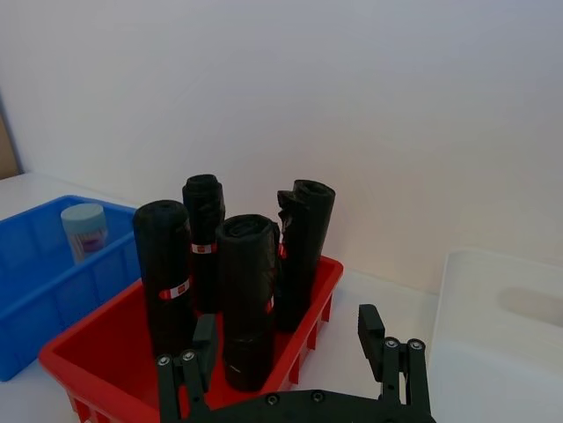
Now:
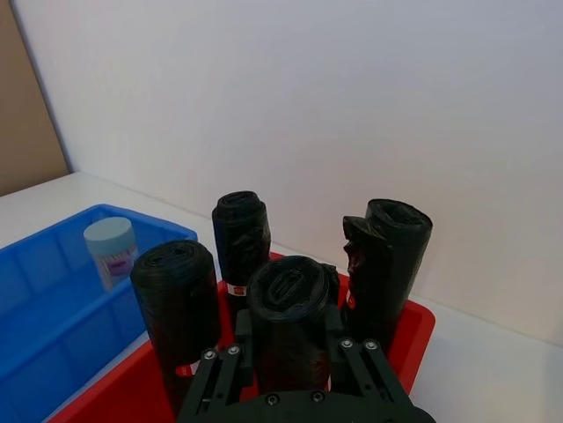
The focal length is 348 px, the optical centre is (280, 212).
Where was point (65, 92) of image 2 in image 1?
[24, 96]
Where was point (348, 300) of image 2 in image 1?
[282, 253]
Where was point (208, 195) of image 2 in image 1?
[162, 191]
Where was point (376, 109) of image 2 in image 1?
[303, 121]
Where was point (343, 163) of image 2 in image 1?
[279, 162]
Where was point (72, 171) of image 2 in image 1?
[23, 172]
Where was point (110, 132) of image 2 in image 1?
[70, 135]
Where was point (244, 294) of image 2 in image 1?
[205, 252]
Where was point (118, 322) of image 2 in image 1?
[96, 283]
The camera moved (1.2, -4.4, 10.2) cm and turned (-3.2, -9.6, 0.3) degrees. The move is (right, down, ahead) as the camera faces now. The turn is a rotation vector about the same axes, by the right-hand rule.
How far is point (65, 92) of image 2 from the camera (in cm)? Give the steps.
In image 1: (24, 96)
Lens distortion: small
Without the rotation = (24, 96) rotated by (3.2, 9.6, -0.3) degrees = (100, 88)
Parallax in x = 100 - 65 = 35 px
Pixels from centre = 100 - 280 = -180 px
Depth = (focal length * move right - pixels from centre * move ahead) / parallax = (348 * 1.2 - (-180) * 10.2) / 35 = (417.6 - (-1836)) / 35 = 2253.6 / 35 = 64.4 cm
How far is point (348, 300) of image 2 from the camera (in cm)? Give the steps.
In image 1: (282, 253)
Lens distortion: small
Without the rotation = (282, 253) rotated by (3.2, 9.6, -0.3) degrees = (341, 234)
Parallax in y = 234 - 300 = -66 px
Pixels from centre = 234 - 212 = 22 px
Depth = (focal length * move down - pixels from centre * move ahead) / parallax = (348 * (-4.4) - 22 * 10.2) / (-66) = (-1531.2 - 224.4) / (-66) = -1755.6 / (-66) = 26.6 cm
